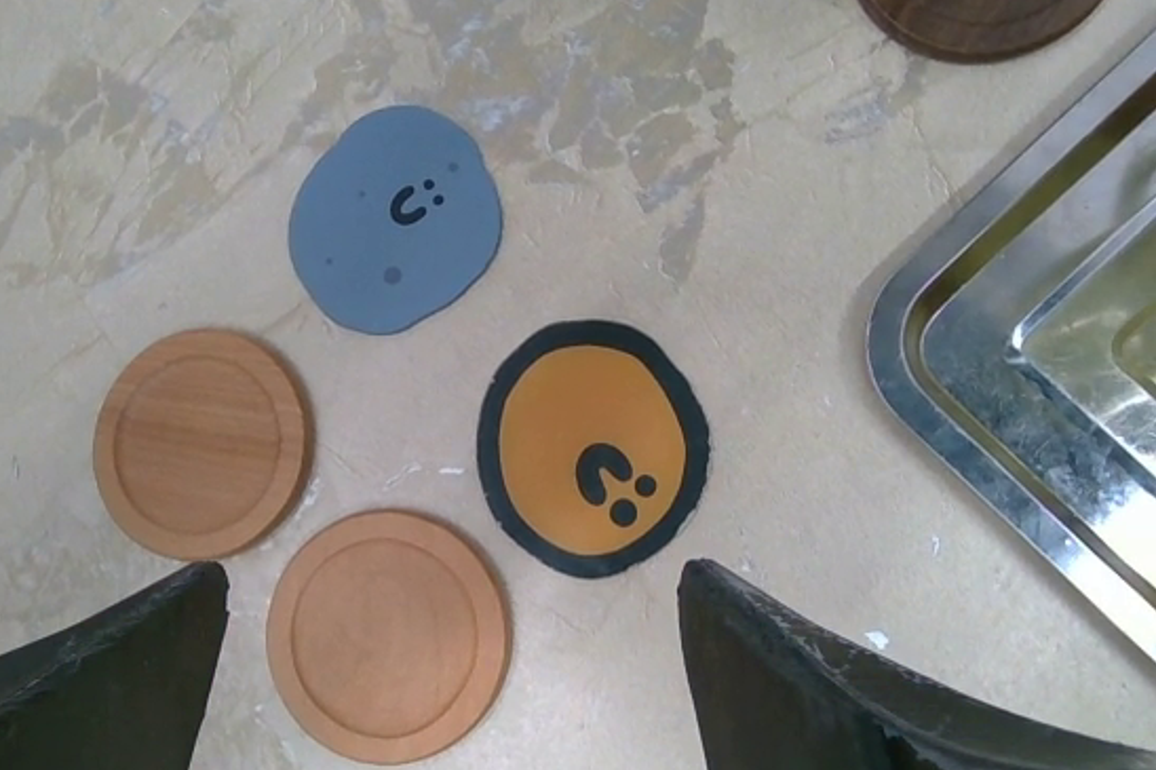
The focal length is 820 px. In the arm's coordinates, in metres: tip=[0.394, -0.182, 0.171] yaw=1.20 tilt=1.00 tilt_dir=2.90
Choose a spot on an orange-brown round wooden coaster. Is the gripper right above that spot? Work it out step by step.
Orange-brown round wooden coaster: at (389, 614)
Going straight down, the gripper lands at: (555, 578)
Gap right in the image ≈ -0.059 m
Gap up in the image ≈ -0.013 m
Image right, in the arm's axes = (cos(yaw), sin(yaw)) = (cos(1.20), sin(1.20)) = (0.362, 0.932)
Image up, in the arm's axes = (-sin(yaw), cos(yaw)) = (-0.932, 0.362)
Move = gap right * image right + gap up * image up = -0.059 * (0.362, 0.932) + (-0.013) * (-0.932, 0.362) = (-0.009, -0.060) m
New position = tip + move = (0.394, -0.182) + (-0.009, -0.060) = (0.385, -0.242) m
Length of the move = sqrt((-0.009)^2 + (-0.060)^2) = 0.061 m
Lined up (within 0.02 m)? 0.061 >= 0.02, so no
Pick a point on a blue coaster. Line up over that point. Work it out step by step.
Blue coaster: at (397, 216)
Going straight down, the gripper lands at: (555, 578)
Gap right in the image ≈ -0.058 m
Gap up in the image ≈ 0.137 m
Image right, in the arm's axes = (cos(yaw), sin(yaw)) = (cos(1.20), sin(1.20)) = (0.362, 0.932)
Image up, in the arm's axes = (-sin(yaw), cos(yaw)) = (-0.932, 0.362)
Move = gap right * image right + gap up * image up = -0.058 * (0.362, 0.932) + 0.137 * (-0.932, 0.362) = (-0.149, -0.004) m
New position = tip + move = (0.394, -0.182) + (-0.149, -0.004) = (0.245, -0.186) m
Length of the move = sqrt((-0.149)^2 + (-0.004)^2) = 0.149 m
Lined up already (within 0.02 m)? 0.149 >= 0.02, so no
